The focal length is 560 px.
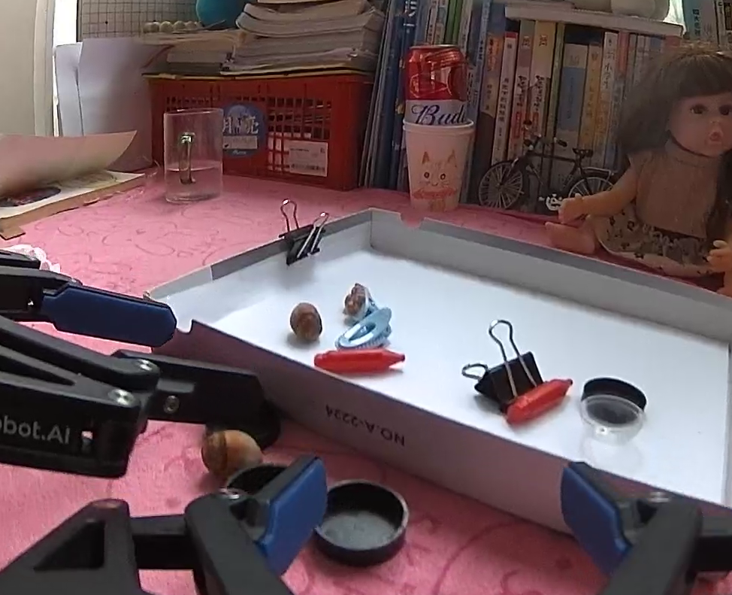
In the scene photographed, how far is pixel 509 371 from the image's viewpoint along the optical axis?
0.874 feet

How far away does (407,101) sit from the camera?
1.942ft

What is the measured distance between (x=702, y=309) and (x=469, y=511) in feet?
0.803

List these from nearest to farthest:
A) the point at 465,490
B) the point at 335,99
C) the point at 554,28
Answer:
the point at 465,490, the point at 554,28, the point at 335,99

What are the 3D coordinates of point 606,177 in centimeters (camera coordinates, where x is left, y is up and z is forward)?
(-26.9, 14.1, 58.4)

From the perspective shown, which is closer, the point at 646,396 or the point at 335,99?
the point at 646,396

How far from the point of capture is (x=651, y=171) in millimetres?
484

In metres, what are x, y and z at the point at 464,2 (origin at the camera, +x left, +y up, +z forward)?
(-0.107, 0.360, 0.607)

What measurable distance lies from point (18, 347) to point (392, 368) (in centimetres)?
20.5

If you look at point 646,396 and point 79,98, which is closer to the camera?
point 646,396

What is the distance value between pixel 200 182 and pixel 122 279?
0.247 metres

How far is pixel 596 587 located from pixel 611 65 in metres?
0.580

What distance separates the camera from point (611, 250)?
0.500 meters

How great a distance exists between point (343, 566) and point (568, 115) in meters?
0.587

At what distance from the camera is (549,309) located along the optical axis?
0.371 metres

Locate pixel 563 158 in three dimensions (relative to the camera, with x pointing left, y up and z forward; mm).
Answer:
(-226, 166, 614)

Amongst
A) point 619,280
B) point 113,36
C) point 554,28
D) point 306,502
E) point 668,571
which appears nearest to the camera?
point 668,571

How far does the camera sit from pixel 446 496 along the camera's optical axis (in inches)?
8.23

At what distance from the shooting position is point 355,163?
0.708 m

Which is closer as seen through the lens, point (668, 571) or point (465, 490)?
point (668, 571)

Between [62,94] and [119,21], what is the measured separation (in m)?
0.153

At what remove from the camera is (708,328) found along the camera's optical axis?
33.3cm

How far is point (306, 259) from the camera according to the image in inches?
16.12
